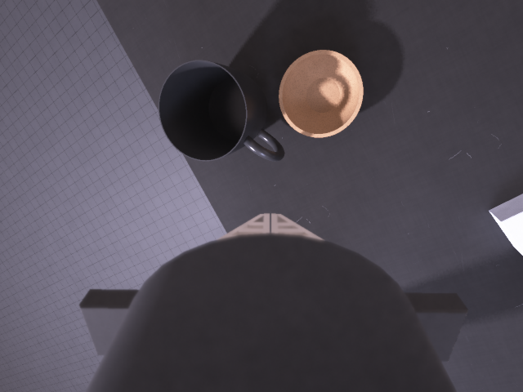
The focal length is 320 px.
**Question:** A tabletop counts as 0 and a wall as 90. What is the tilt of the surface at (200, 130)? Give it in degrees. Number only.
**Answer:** 83

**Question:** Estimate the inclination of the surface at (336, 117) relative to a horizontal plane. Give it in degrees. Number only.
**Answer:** 43

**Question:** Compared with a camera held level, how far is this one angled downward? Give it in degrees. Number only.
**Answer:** 66

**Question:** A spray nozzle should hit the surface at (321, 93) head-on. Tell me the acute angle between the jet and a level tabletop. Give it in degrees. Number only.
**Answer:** 90

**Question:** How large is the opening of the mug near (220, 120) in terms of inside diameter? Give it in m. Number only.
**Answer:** 0.092

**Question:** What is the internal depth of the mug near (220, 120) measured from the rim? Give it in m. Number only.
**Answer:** 0.095

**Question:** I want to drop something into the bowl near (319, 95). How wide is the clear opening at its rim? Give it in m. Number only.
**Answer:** 0.079

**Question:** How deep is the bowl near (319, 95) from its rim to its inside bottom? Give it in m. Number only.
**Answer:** 0.030

